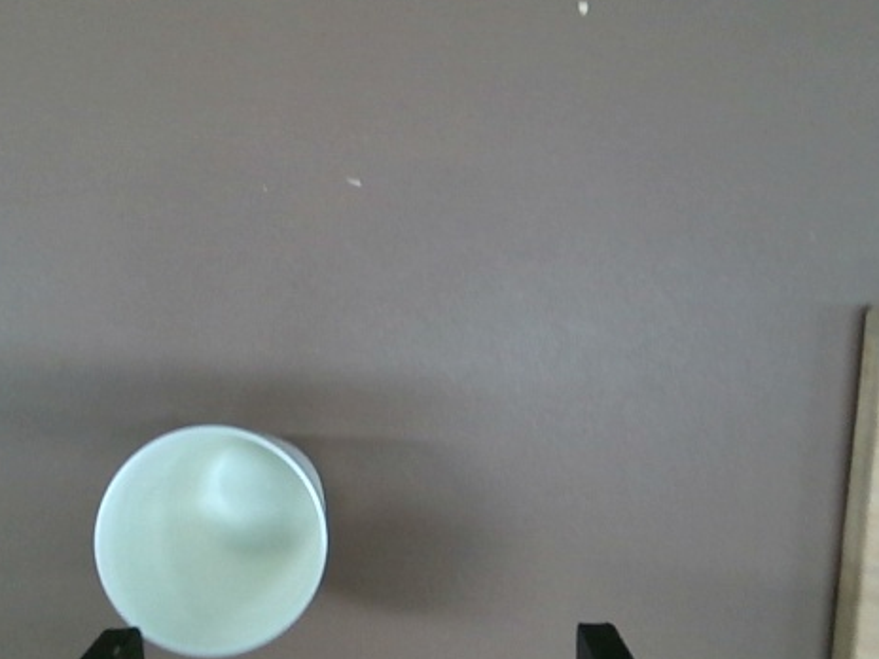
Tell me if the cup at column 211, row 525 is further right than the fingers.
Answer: no
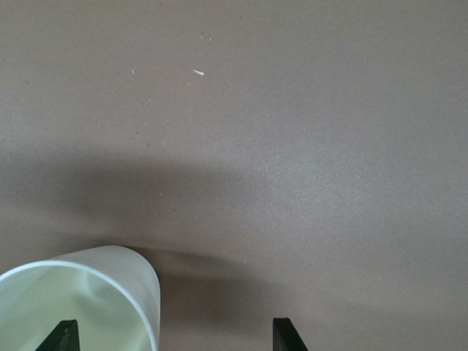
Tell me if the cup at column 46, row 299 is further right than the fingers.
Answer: no
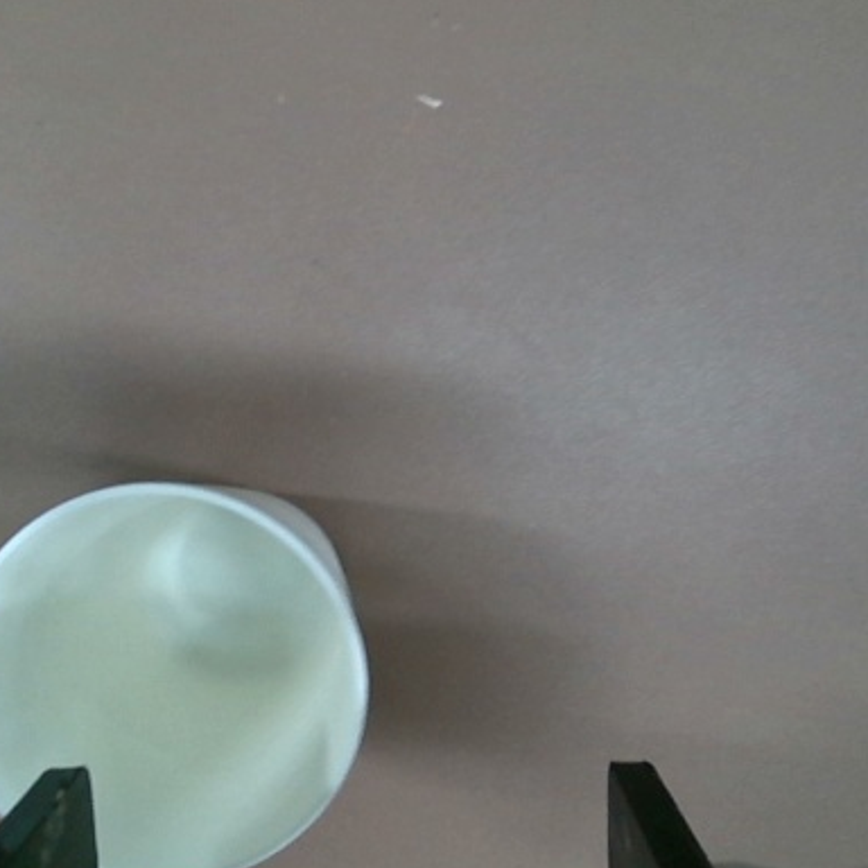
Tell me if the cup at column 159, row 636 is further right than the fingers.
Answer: no
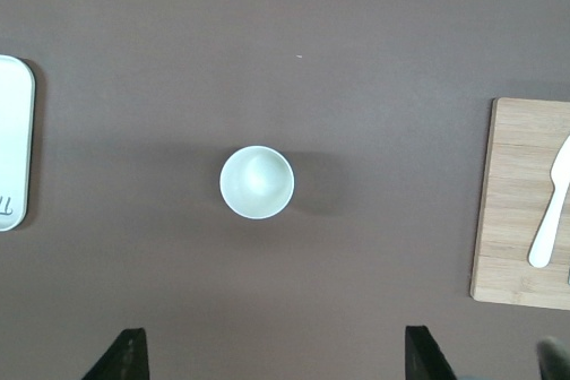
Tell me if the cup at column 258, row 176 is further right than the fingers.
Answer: no
